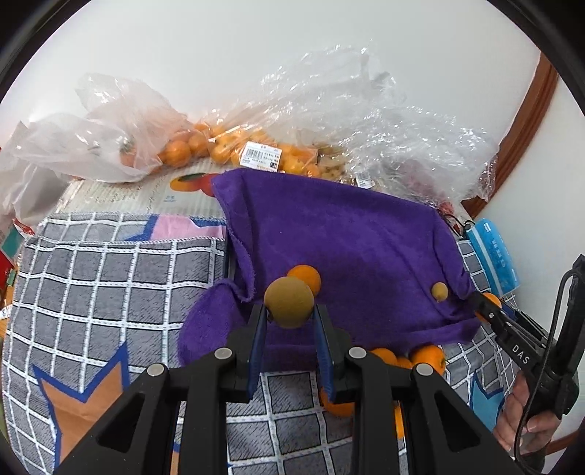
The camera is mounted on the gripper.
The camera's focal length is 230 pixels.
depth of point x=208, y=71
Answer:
Approximately 24.6 cm.
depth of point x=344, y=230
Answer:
Approximately 27.8 cm.
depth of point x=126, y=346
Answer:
Approximately 14.1 cm.
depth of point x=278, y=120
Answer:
Approximately 27.6 cm.
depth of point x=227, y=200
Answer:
Approximately 21.3 cm.
